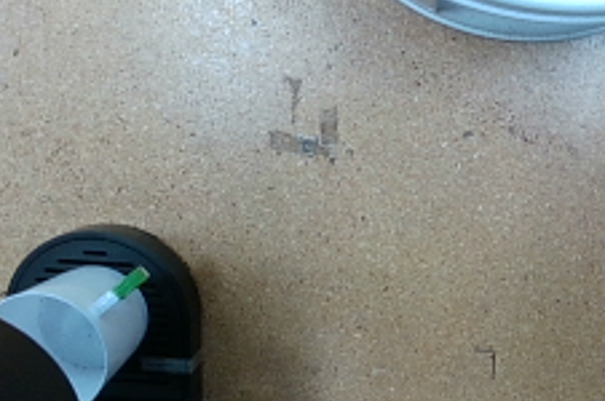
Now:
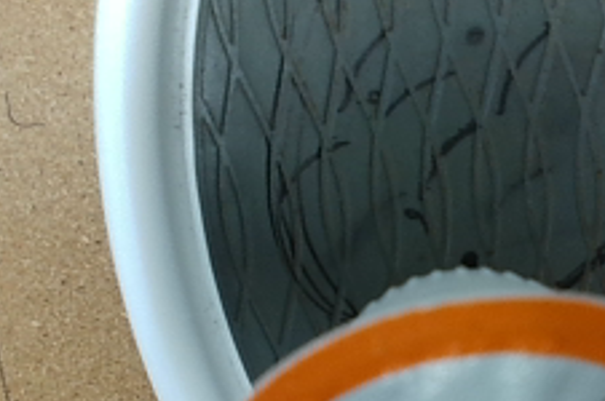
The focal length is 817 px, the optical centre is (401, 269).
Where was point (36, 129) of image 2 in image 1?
out of view
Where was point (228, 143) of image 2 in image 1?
out of view
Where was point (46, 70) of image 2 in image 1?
out of view
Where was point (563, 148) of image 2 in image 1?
out of view
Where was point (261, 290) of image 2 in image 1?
out of view
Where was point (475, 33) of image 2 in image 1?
out of view
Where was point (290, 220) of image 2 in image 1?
out of view
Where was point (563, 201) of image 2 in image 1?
out of view
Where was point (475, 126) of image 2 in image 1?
out of view
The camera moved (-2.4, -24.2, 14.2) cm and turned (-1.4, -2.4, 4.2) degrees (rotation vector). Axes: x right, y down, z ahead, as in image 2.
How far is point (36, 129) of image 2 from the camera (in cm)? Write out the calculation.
In image 1: out of view, so can't triangulate
Depth ≈ 33.8 cm
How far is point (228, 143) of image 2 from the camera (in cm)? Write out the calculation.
In image 1: out of view, so can't triangulate
Depth ≈ 15.9 cm
